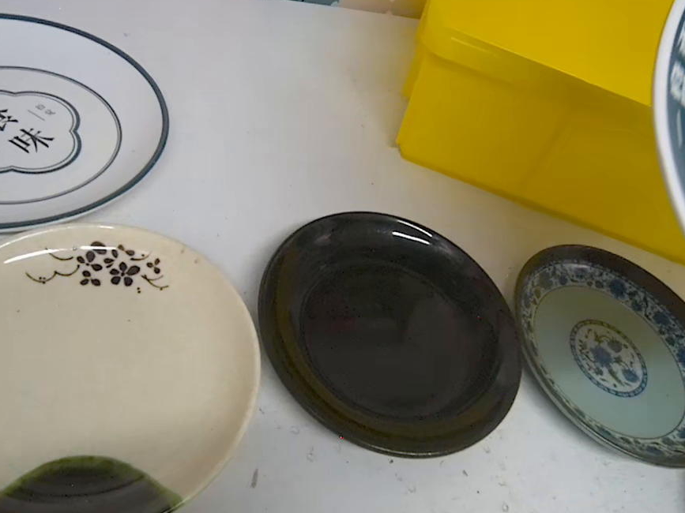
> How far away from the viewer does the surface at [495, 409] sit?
27.3 cm.
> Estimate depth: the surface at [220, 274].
28.4 cm.
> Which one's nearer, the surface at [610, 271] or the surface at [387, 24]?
The surface at [610, 271].
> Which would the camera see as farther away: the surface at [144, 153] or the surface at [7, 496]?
The surface at [144, 153].
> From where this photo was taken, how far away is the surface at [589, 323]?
35.2 cm.
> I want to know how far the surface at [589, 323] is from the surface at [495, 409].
12.0 cm.
